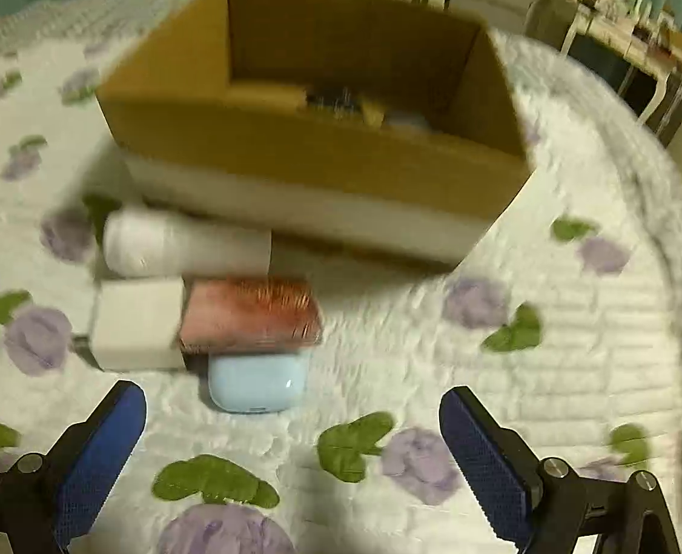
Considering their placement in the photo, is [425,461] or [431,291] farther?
[431,291]

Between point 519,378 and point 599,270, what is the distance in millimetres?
109

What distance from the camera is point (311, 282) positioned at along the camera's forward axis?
22.2 cm

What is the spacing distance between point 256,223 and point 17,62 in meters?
0.44

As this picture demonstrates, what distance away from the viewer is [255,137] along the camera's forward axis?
0.15m

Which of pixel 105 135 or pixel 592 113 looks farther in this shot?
pixel 592 113

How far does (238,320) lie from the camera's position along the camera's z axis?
181mm

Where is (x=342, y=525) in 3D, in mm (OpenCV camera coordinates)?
(4, 102, 130)

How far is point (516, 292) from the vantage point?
0.23 m

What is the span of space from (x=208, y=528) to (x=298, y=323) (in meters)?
0.11

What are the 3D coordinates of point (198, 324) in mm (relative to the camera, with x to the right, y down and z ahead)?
(-71, 24, 176)

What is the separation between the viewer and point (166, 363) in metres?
0.18

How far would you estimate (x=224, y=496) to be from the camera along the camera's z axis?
0.13 metres

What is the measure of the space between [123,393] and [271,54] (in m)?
0.31

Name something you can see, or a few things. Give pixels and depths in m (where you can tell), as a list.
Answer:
- pale blue case (258, 382): 0.175 m
- dressing table (622, 13)
- white cylinder (186, 243): 0.194 m
- red flat box (251, 312): 0.185 m
- open cardboard box (312, 146): 0.156 m
- white block (137, 325): 0.174 m

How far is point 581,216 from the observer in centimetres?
25.6

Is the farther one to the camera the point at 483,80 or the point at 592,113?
the point at 592,113

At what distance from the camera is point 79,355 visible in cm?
16.9
